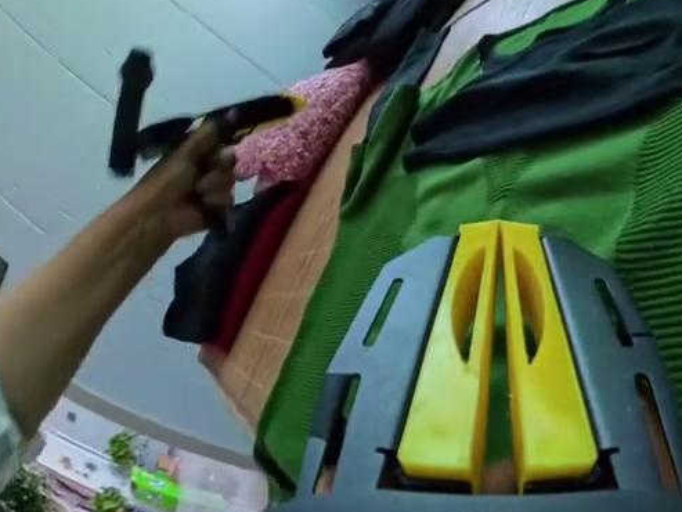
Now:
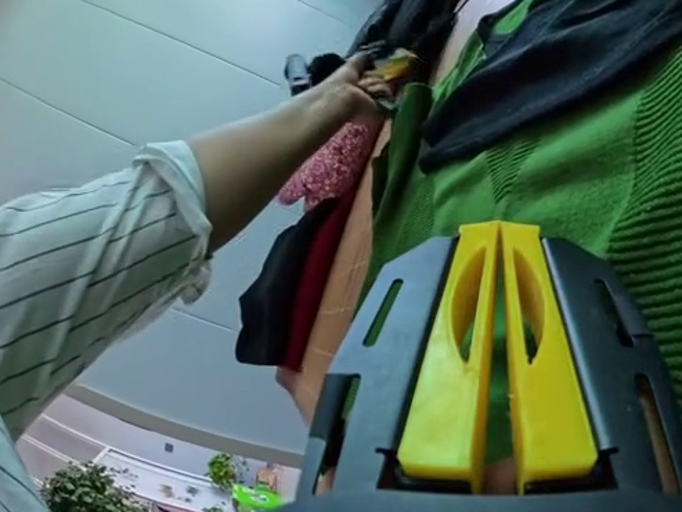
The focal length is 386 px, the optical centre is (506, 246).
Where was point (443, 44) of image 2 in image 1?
[434, 52]
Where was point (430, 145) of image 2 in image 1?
[416, 145]
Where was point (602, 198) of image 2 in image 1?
[603, 210]
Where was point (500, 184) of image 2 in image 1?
[496, 188]
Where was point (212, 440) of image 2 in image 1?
[118, 415]
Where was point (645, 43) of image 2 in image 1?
[654, 88]
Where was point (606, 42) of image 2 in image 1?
[615, 80]
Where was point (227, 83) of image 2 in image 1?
[197, 46]
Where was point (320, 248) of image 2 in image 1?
[269, 230]
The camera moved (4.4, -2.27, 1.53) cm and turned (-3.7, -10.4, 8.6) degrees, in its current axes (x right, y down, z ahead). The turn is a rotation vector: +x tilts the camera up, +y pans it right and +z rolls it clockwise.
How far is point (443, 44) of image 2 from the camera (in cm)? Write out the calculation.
Same point in image 1: (434, 52)
Lens distortion: too large to triangulate
Estimated depth ≈ 69.5 cm
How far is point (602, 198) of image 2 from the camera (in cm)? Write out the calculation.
Same point in image 1: (603, 210)
Lens distortion: small
With the camera's turn undone = (603, 210) rotated by (3.7, 10.4, -8.6) degrees = (674, 161)
Parallax in x = 674 − 602 = 72 px
Pixels from centre = 674 − 506 = 168 px
Depth = (focal length × move right − pixels from centre × move ahead) / parallax = (386 × 4.4 − 168 × 1.53) / 72 = (1698.4 − 257.04) / 72 = 1441.36 / 72 = 20.0 cm
